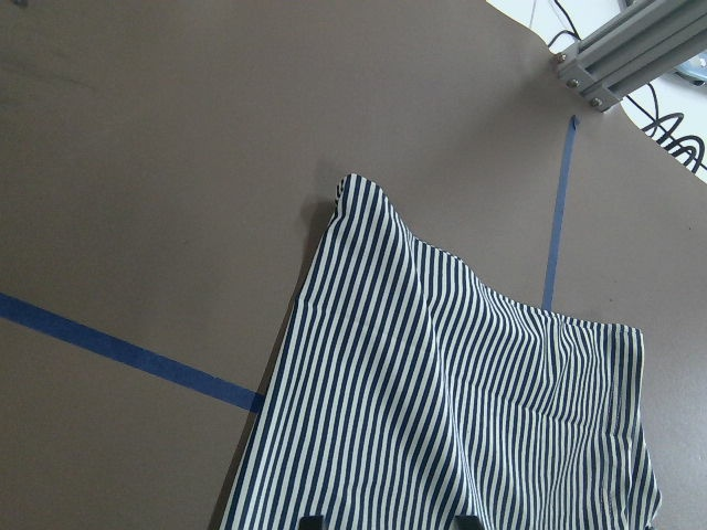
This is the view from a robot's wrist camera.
The distance between the lens and the shirt near (465,419) is 0.335 m.
Measured from the camera, pixel (373,345) is 0.311 m away.
Measured from the camera, the closer of pixel (474,56) and pixel (365,494) is pixel (365,494).
The depth gap between pixel (204,381) and the farther pixel (302,99) is 0.077 m.
From where the picture was taken, pixel (51,124) is about 0.263 m away.
The straight-line distance between the shirt near (465,419) and pixel (204,381) is 0.170 m.
The depth of pixel (91,449) is 0.234 m.
As the crow flies, pixel (51,124) to pixel (474,56) is 0.330 m.
